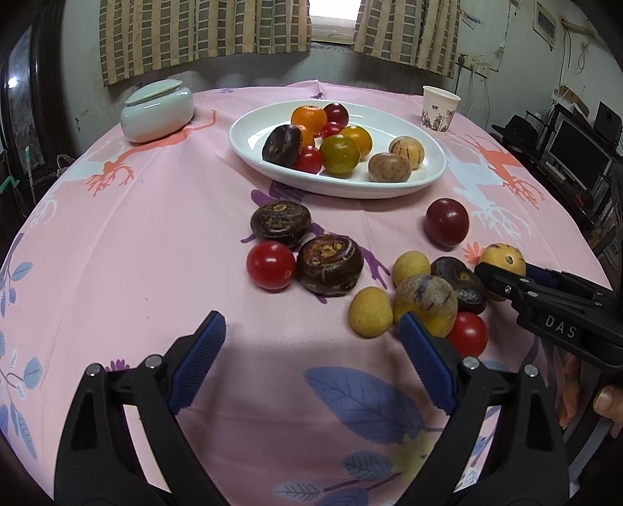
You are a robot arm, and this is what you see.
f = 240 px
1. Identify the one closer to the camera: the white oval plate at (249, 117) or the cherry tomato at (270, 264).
the cherry tomato
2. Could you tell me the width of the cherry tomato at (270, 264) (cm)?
approx. 2.9 centimetres
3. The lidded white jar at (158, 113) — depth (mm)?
approx. 268 millimetres
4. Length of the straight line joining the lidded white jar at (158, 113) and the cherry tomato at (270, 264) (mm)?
approx. 329 millimetres
